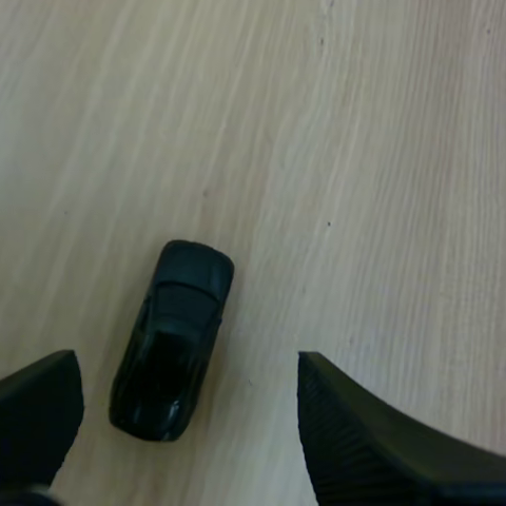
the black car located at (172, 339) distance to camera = 13.0 cm
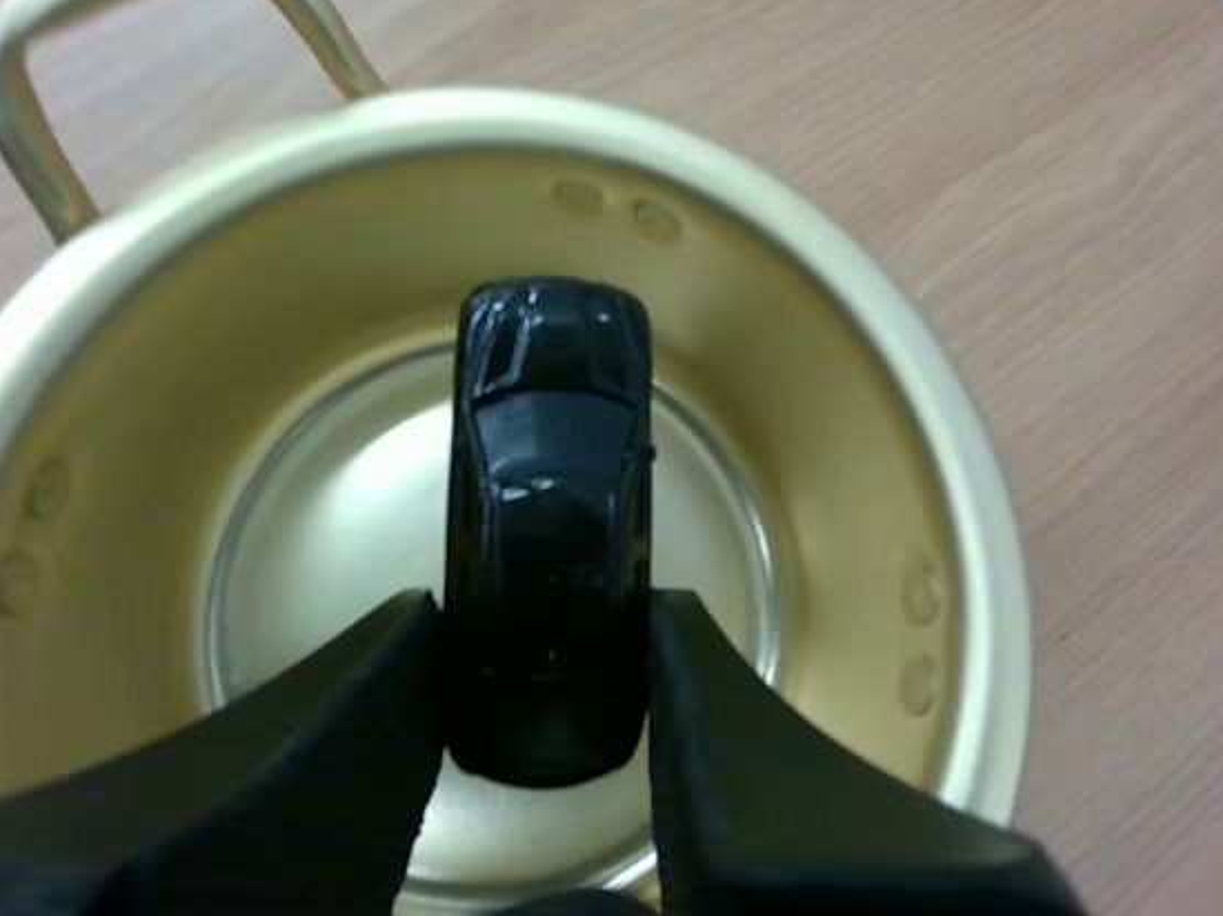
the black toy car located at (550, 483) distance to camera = 10.8 cm
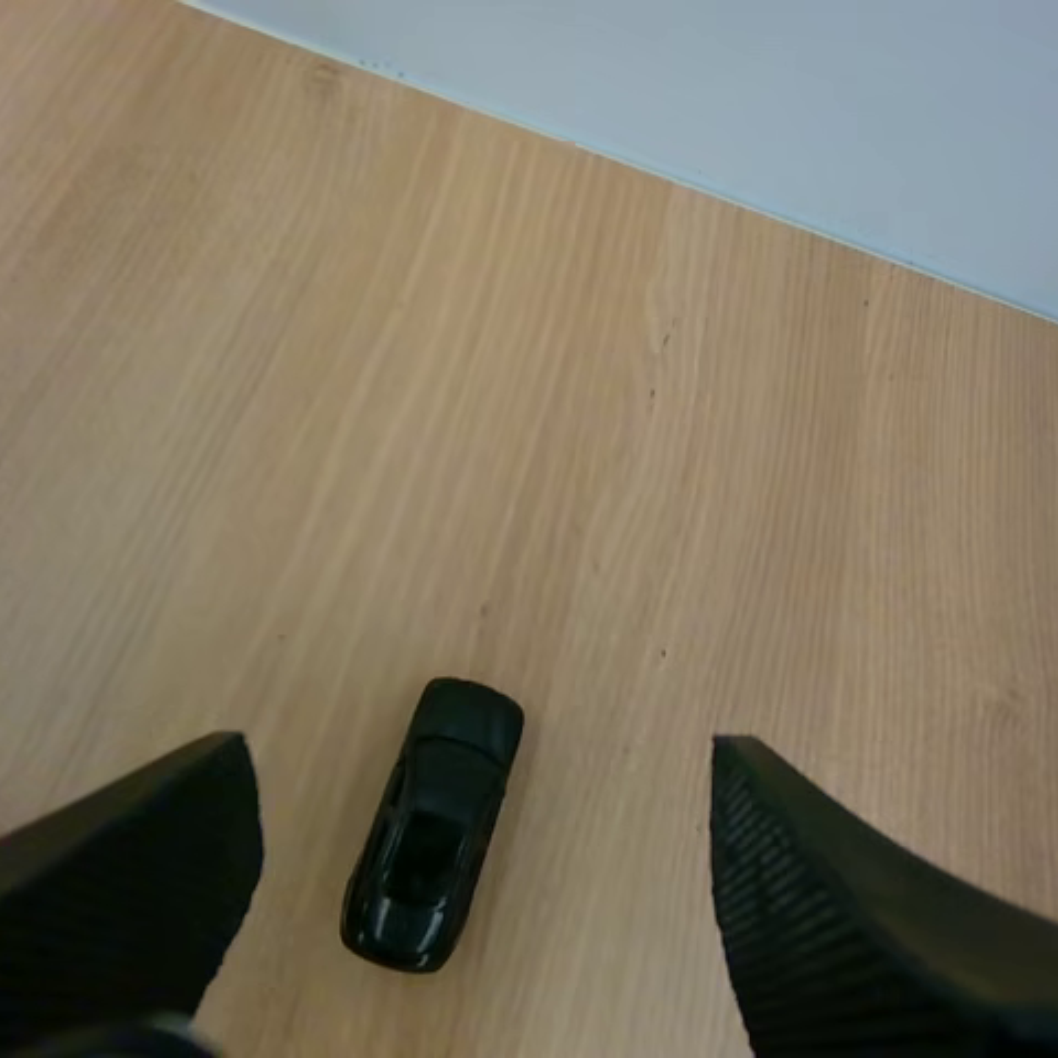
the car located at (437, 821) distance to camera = 19.3 cm
